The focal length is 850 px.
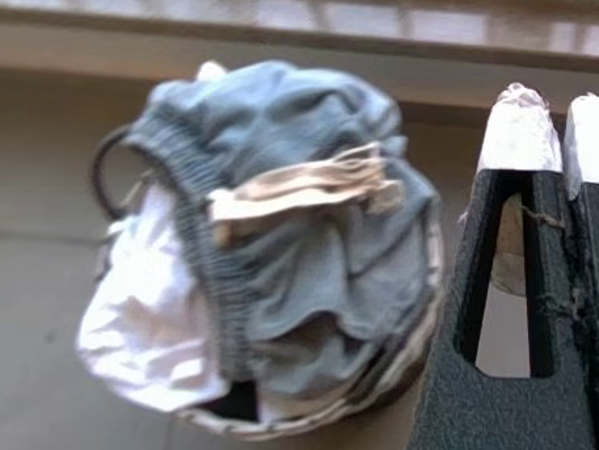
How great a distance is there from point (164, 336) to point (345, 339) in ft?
0.60

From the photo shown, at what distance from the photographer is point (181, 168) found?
0.90 meters

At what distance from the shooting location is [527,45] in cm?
113.9

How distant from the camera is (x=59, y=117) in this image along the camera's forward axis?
144.1cm

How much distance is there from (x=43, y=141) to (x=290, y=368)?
73.1 cm

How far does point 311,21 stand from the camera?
1246mm

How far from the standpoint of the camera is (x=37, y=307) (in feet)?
4.51

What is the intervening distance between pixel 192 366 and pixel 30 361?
1.664ft

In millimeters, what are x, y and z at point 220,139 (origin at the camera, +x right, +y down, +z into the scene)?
(-75, -88, 899)

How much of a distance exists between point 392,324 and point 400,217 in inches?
4.34

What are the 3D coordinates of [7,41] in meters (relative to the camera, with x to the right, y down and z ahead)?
(-0.454, -0.297, 1.465)

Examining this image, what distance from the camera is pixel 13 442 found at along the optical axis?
4.319 feet

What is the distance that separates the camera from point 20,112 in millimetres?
1459

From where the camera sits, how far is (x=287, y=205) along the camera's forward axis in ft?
2.79

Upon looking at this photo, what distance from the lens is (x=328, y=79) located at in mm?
938

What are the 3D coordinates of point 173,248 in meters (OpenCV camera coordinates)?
(-0.119, 0.022, 0.906)
